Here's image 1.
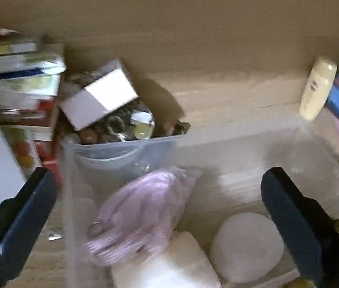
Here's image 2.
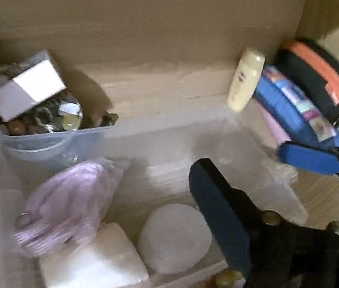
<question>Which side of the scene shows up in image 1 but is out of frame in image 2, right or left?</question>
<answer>left</answer>
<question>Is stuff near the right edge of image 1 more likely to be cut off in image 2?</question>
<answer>no</answer>
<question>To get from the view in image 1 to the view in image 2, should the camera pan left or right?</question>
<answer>right</answer>
